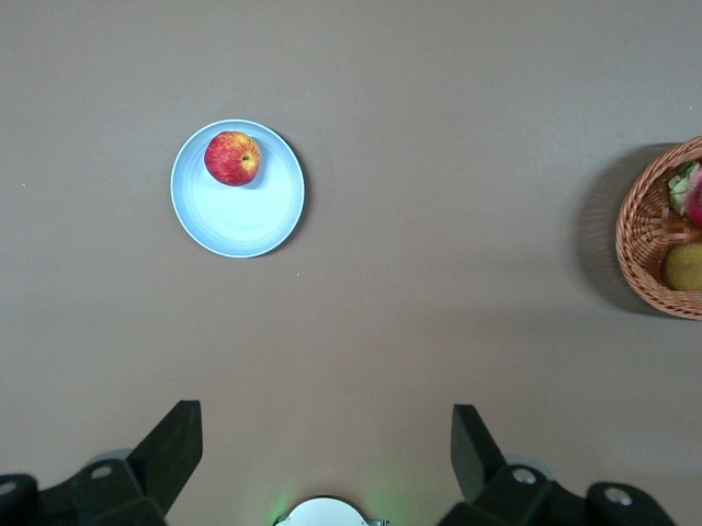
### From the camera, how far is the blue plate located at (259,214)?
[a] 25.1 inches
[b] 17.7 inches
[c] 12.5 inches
a

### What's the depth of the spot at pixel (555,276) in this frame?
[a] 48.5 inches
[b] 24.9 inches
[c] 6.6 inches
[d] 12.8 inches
b

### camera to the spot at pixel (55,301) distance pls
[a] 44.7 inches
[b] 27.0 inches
b

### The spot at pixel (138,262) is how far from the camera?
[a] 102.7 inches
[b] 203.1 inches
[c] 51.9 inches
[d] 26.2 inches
d

